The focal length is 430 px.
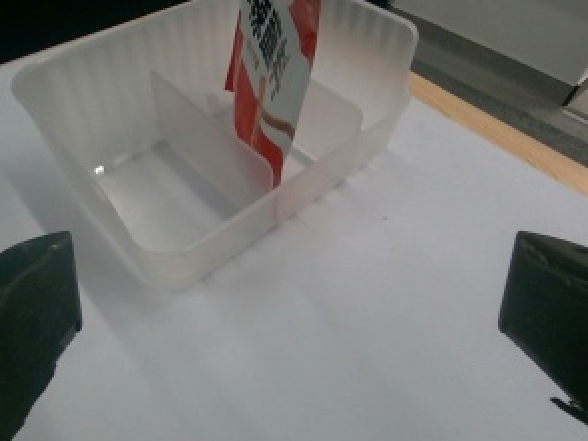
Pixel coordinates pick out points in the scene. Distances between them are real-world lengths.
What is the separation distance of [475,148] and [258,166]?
0.20 m

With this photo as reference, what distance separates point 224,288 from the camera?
26.2 cm

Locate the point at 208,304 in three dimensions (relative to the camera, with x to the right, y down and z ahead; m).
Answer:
(-0.052, 0.050, 0.255)

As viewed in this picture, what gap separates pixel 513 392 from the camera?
0.24 metres

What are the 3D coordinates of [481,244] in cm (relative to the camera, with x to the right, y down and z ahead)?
(12.4, 1.6, 30.2)

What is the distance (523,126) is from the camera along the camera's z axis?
4.865ft

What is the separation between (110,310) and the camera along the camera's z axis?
0.25 m

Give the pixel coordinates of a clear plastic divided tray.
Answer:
(180, 194)

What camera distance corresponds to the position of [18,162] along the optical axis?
0.32m

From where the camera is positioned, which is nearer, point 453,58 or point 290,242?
point 290,242

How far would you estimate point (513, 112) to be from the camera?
1526mm

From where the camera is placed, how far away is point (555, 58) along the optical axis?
1.52 meters

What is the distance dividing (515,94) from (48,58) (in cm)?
166.3

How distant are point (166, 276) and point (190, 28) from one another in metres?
0.18

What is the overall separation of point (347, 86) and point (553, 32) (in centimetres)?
145.9

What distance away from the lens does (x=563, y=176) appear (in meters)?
0.38

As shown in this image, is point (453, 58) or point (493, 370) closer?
point (493, 370)

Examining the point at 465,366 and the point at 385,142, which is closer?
the point at 465,366
